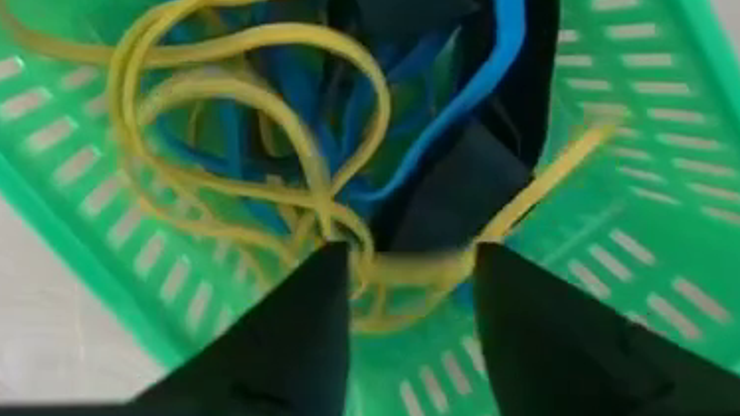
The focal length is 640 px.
| fingers to the green basket near x=675, y=226 forward along the approach axis | 1.8 inches |
| sideways move to the green basket near x=675, y=226 | right by 2.6 inches |
